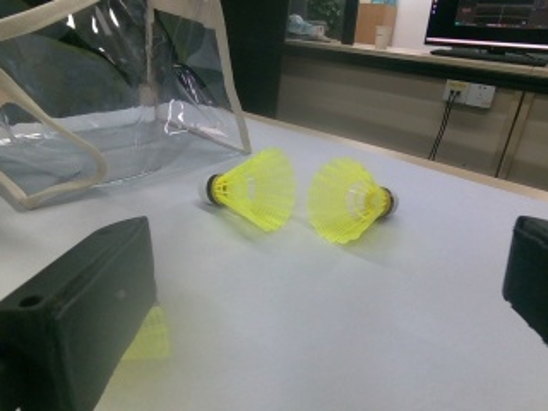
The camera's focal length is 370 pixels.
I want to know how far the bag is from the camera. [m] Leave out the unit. 0.291
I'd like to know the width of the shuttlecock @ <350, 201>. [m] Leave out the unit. 0.060
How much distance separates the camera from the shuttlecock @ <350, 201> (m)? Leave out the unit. 0.309
